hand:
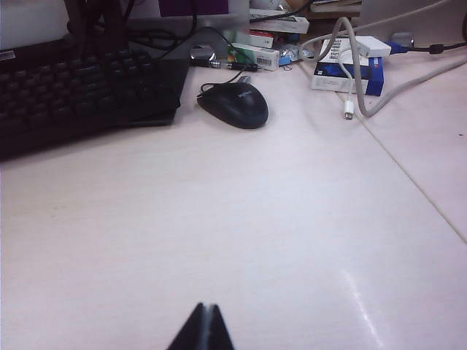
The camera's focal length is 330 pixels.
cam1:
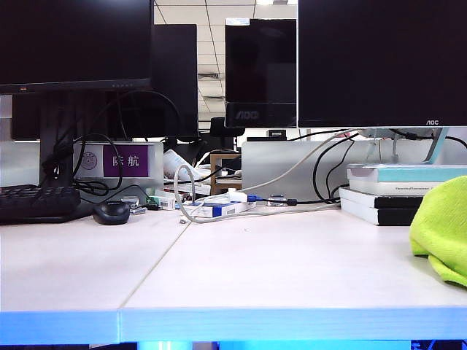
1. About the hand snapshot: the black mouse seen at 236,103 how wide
About 2.3 in, judging by the image.
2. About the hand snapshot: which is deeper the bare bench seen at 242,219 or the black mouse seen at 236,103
The black mouse is further.
